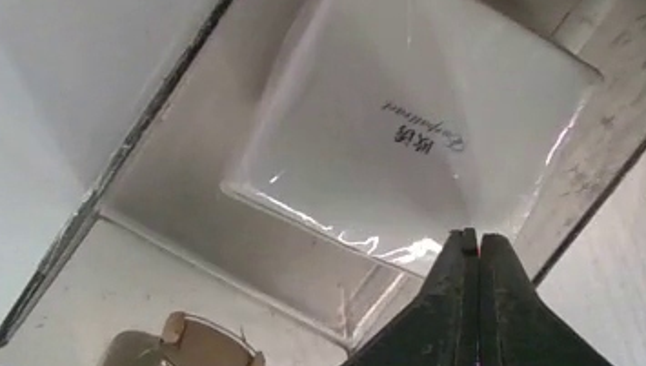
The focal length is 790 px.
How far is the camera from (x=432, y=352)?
0.295 ft

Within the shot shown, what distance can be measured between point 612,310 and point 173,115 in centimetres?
13.3

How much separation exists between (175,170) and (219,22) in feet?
0.126

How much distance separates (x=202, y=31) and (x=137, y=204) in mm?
47

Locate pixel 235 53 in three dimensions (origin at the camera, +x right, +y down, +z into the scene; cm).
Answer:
(-2.0, -3.1, 19.6)

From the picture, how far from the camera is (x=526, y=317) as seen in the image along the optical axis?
0.323ft

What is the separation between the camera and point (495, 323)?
9.8 centimetres

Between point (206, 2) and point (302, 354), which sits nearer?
point (206, 2)

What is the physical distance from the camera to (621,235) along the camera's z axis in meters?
0.213

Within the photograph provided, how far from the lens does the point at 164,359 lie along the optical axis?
0.192 meters

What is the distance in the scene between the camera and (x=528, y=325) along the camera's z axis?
0.096 metres

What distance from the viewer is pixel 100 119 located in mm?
202

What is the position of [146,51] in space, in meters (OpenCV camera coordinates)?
(-0.040, -0.031, 0.196)

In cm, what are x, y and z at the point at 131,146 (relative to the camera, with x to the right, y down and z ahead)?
(-4.5, -0.9, 20.4)

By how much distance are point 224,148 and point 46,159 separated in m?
0.041

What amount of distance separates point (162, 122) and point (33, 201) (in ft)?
0.121

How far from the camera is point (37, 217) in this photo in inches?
8.27

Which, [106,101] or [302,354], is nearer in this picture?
[106,101]

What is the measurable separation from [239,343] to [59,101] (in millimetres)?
72

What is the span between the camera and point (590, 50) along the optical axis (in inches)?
7.56
